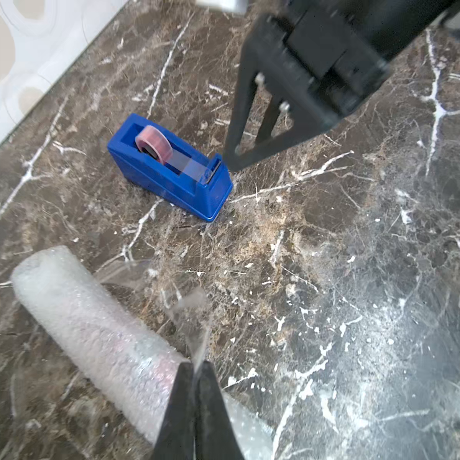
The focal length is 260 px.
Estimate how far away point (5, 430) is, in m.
0.28
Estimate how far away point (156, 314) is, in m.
0.30
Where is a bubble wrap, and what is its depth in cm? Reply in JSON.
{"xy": [124, 357], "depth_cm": 23.3}
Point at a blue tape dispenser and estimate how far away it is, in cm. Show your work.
Location: (157, 160)
Endpoints: (114, 135), (227, 195)
Size in pixels = √((227 − 114)² + (195 − 135)²) = 128 px
Physical size ≈ 15.9 cm
Depth = focal length × physical size ÷ size in pixels = 260 × 15.9 ÷ 128 = 32.3 cm
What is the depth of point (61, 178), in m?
0.40
